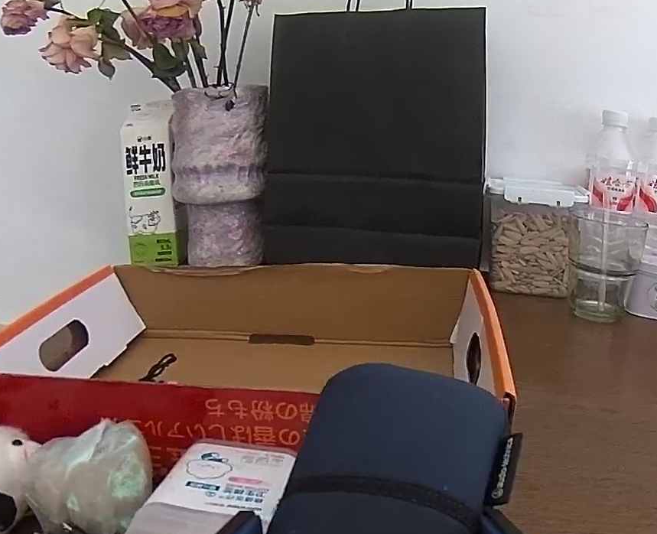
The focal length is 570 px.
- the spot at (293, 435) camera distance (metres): 0.256
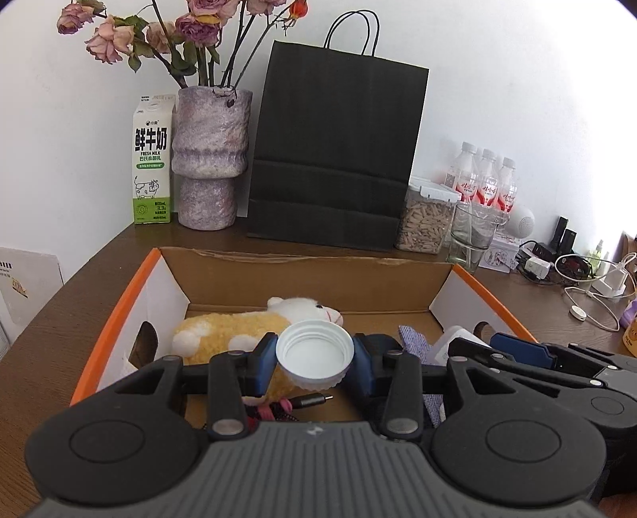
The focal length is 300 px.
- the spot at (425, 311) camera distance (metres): 0.350
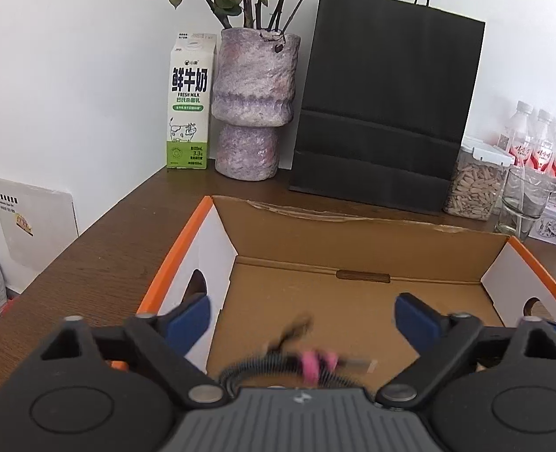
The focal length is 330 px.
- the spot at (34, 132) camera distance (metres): 0.674
